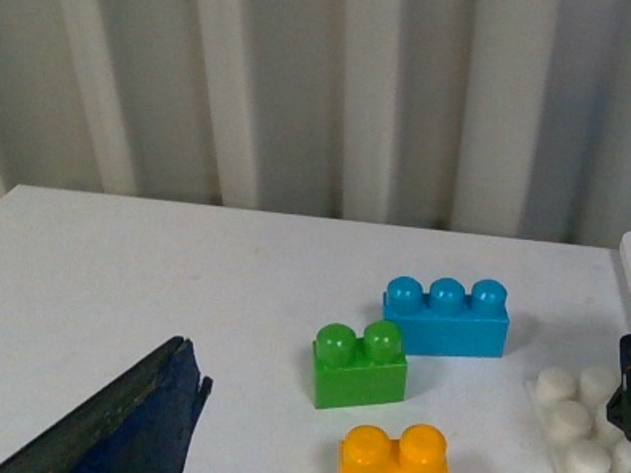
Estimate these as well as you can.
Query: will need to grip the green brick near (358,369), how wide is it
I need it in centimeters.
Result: 6.3 centimeters
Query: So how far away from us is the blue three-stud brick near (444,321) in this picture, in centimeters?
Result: 48.5 centimeters
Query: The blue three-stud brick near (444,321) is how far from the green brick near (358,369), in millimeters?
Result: 84 millimeters
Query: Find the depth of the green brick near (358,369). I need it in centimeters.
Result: 43.6 centimeters
